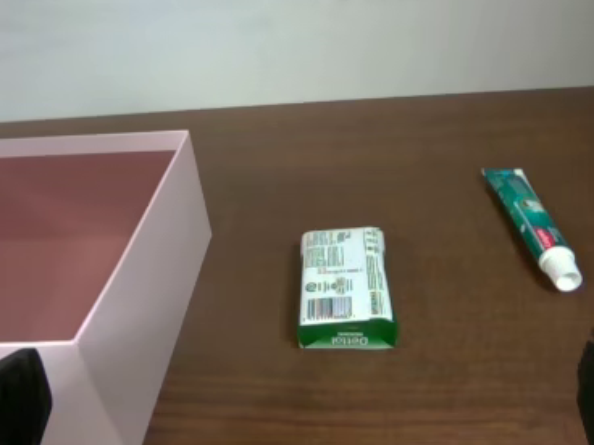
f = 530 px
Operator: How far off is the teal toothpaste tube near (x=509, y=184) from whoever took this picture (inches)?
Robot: 16.2 inches
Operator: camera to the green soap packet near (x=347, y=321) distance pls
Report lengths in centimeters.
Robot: 29.0 centimeters
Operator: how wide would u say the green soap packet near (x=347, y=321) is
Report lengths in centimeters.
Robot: 5.1 centimeters
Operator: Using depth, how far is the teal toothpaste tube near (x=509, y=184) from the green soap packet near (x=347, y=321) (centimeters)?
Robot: 20.0 centimeters
